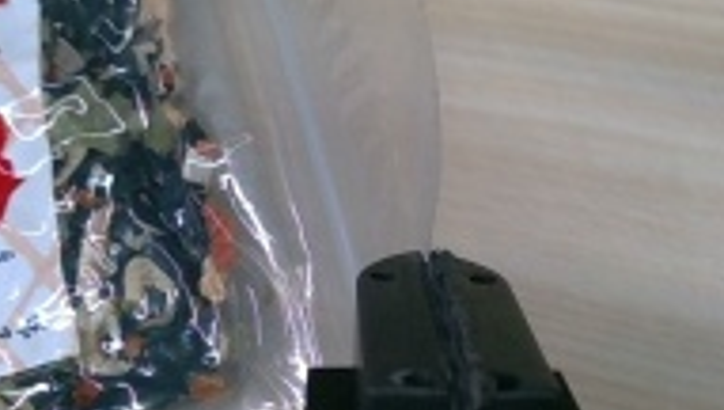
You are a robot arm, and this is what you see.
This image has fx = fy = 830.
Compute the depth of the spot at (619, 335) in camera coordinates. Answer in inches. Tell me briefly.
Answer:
The depth is 5.4 in.
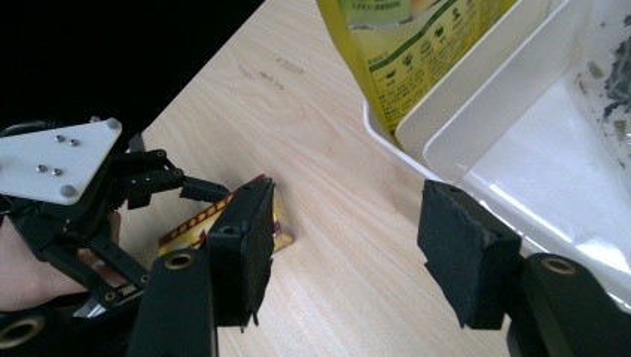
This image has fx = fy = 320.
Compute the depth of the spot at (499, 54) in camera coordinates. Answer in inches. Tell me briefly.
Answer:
The depth is 7.5 in.
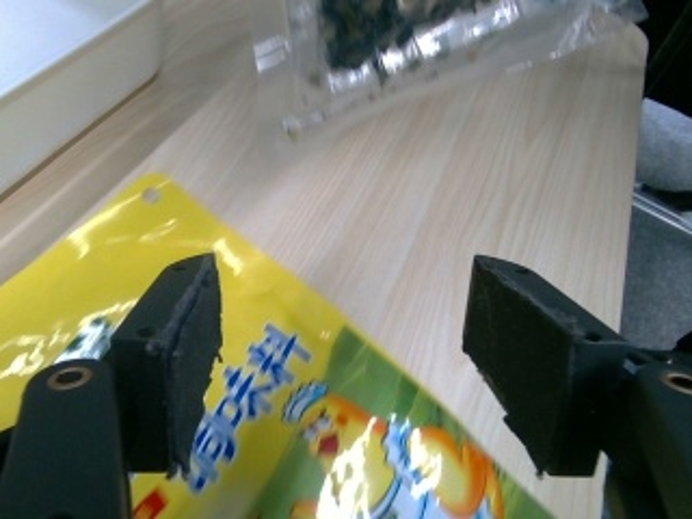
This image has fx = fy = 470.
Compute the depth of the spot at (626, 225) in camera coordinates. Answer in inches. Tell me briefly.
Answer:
The depth is 10.7 in.
